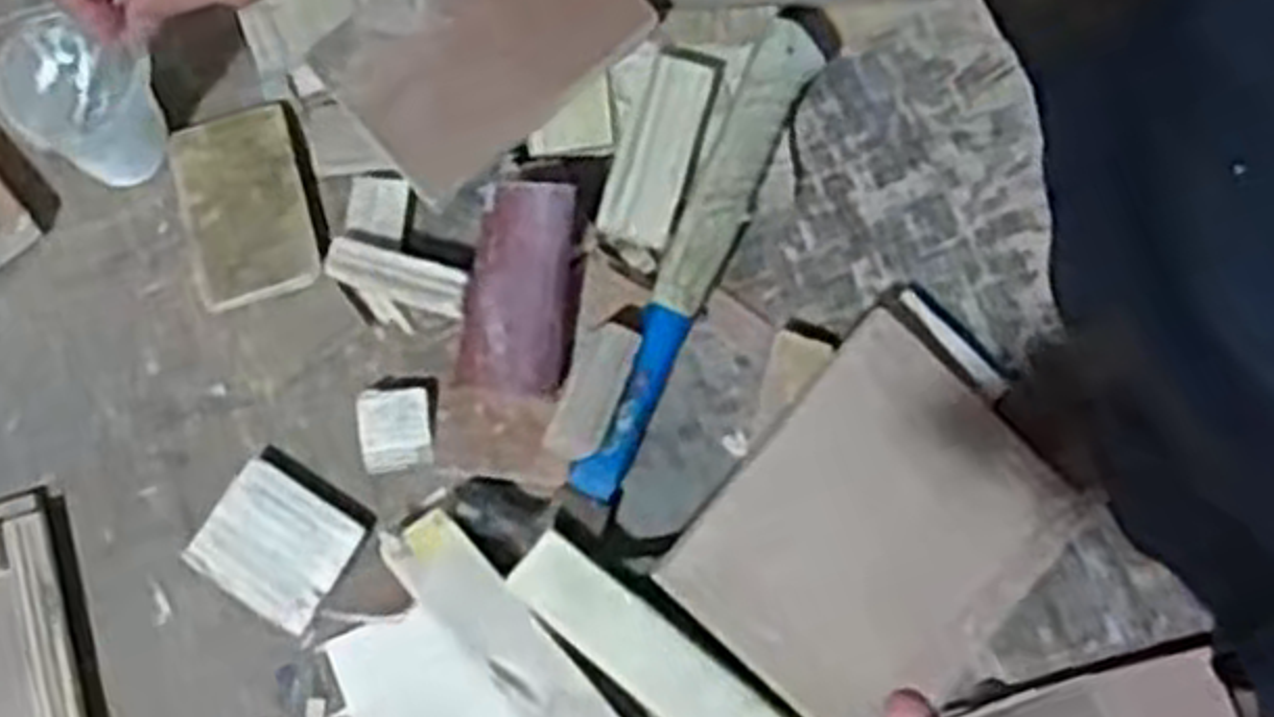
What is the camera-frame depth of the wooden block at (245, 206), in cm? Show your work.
Edges: (219, 116), (271, 298)
Real span across the line of sight ≈ 9.3 cm
Apparent span = √((271 − 219)² + (298 − 116)²) = 189 px
Focal length ≈ 1440 px
Depth = focal length × real span ÷ apparent span = 1440 × 9.3 ÷ 189 = 70.9 cm
